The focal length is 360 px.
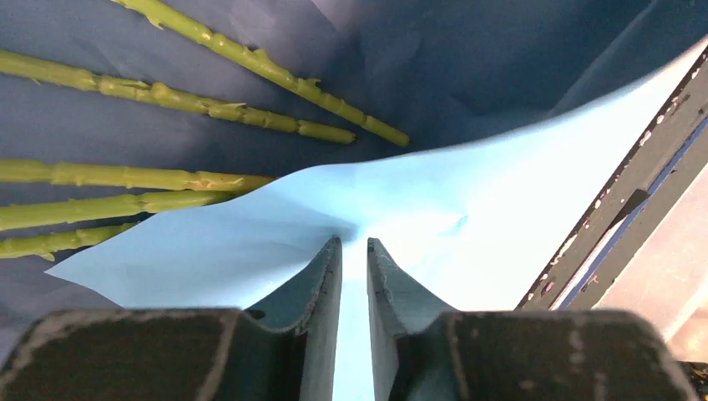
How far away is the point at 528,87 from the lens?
0.538 feet

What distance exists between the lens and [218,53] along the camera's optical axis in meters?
0.104

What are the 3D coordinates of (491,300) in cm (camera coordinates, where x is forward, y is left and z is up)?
(24.3, -9.2, -6.7)

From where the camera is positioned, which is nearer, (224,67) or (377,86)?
(224,67)

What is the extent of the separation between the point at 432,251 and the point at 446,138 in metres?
0.059

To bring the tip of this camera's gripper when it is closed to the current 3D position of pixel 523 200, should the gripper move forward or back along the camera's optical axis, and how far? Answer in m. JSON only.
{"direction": "forward", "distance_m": 0.057}

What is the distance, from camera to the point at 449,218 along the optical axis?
16.9 centimetres

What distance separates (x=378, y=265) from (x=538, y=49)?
0.125m

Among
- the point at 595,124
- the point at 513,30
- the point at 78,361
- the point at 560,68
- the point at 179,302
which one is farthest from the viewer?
the point at 595,124

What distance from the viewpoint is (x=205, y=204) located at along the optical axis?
11.9 cm

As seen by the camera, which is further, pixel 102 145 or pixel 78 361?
pixel 102 145

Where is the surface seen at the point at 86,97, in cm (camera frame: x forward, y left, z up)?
(9.1, 6.9, 2.7)

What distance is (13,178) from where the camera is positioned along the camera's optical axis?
9.1 cm

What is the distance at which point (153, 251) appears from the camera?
11.6 cm

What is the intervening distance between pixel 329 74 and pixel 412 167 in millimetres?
47

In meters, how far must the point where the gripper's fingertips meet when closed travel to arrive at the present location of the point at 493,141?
0.078

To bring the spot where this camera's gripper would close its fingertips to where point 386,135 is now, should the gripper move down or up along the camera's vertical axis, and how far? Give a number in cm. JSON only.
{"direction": "up", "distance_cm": 4.4}

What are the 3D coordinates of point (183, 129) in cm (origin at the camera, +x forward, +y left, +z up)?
(10.7, 5.2, 2.2)

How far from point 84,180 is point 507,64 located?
0.162 metres

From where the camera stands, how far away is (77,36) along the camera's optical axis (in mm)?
85

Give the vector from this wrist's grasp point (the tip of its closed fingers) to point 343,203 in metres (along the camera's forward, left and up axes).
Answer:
(-0.014, 0.003, 0.017)

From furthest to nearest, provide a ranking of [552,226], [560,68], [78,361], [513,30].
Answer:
[552,226], [560,68], [513,30], [78,361]

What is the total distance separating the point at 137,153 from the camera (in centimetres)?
10.4

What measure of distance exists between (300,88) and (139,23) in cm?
4.7

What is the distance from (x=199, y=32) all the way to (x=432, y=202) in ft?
0.353

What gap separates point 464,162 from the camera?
0.156 metres

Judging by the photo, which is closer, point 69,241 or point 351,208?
point 69,241
